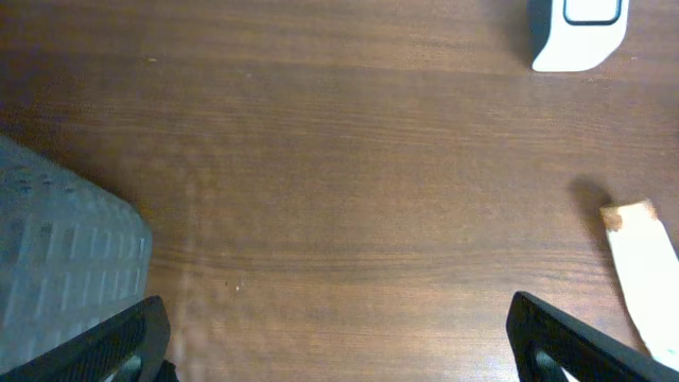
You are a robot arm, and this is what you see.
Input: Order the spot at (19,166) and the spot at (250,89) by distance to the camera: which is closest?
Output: spot at (19,166)
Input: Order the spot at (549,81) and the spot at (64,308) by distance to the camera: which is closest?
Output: spot at (64,308)
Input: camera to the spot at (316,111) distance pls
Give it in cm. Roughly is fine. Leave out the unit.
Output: 44
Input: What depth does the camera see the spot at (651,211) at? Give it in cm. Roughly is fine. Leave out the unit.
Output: 42
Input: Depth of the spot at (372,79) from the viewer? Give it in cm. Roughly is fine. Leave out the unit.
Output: 45
